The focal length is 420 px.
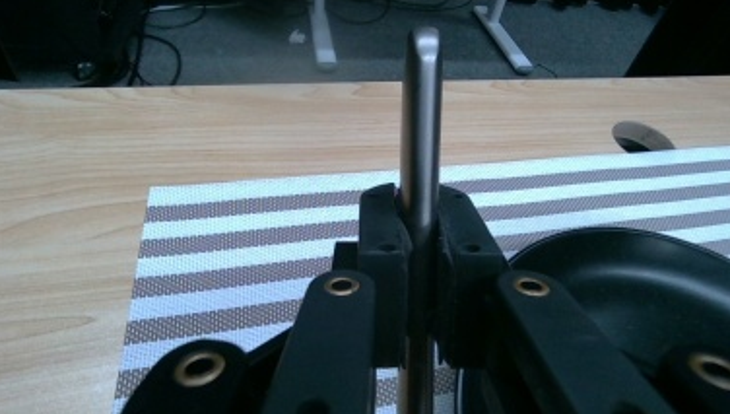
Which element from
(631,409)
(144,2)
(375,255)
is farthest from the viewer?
(144,2)

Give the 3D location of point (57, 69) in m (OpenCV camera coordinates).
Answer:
(-0.834, -0.374, 1.136)

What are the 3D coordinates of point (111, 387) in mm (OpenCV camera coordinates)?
(-105, 75, 177)

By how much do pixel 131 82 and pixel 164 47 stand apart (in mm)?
201

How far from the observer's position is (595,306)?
214mm

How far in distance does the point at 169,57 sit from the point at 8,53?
40.9cm

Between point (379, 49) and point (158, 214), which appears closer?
point (158, 214)

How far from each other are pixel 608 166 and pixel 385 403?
23.4cm

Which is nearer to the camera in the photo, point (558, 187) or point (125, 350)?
point (125, 350)

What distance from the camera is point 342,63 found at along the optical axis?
1431mm

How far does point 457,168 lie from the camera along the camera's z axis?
11.09 inches

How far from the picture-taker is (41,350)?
0.18 metres

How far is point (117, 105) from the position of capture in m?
0.28

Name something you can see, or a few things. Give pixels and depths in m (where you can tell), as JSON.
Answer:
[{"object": "striped mat", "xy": [278, 220], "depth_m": 0.238}, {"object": "upright metal utensil handle", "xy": [420, 129]}]

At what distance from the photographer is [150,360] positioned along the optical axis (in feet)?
0.61

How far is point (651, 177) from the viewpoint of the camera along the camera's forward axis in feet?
0.98

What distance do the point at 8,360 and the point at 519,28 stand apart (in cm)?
195.0

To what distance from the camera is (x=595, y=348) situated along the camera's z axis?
0.06 metres
